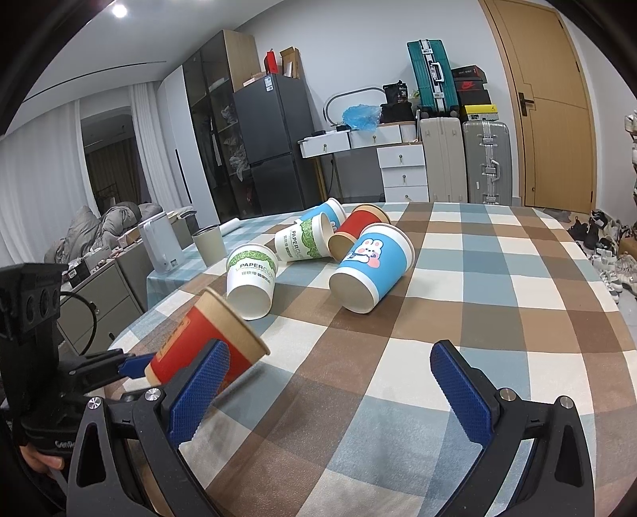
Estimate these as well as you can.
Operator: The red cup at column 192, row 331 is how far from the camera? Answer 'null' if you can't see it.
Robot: 0.149 m
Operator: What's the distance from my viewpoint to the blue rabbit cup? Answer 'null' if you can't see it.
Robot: 0.245 m
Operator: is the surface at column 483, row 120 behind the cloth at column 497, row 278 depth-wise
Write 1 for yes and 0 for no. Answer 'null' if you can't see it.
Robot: 1
